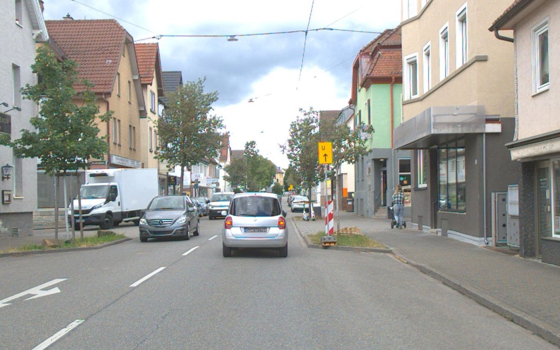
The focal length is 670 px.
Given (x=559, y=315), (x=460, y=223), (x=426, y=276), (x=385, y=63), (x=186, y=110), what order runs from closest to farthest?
1. (x=559, y=315)
2. (x=426, y=276)
3. (x=460, y=223)
4. (x=385, y=63)
5. (x=186, y=110)

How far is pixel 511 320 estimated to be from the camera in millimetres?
8318

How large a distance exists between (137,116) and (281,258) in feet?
112

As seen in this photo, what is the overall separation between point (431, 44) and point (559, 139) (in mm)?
12265

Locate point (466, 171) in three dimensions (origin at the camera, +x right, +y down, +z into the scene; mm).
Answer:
(5409, -110, 19672)

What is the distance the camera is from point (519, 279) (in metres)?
11.3

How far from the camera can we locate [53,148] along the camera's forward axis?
67.6 feet

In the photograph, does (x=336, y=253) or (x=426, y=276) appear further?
(x=336, y=253)

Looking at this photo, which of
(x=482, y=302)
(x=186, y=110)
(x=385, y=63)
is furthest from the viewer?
(x=186, y=110)

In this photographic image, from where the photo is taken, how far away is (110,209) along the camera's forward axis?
110 ft

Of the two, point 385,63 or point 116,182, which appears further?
point 385,63

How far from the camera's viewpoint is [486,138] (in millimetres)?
18422

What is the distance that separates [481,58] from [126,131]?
30.8m

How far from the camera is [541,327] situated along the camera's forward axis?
7822 mm

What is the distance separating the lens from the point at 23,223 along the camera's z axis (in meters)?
26.8

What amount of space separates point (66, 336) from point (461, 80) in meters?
15.8

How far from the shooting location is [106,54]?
42.0 meters

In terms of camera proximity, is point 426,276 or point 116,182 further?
point 116,182

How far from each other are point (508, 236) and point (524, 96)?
4227 mm

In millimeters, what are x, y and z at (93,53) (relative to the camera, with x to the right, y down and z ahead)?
(-11750, -7261, 42258)

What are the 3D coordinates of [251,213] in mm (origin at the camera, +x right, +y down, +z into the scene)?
(-701, 884, 16136)

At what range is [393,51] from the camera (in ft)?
134

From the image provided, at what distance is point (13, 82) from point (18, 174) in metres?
3.48
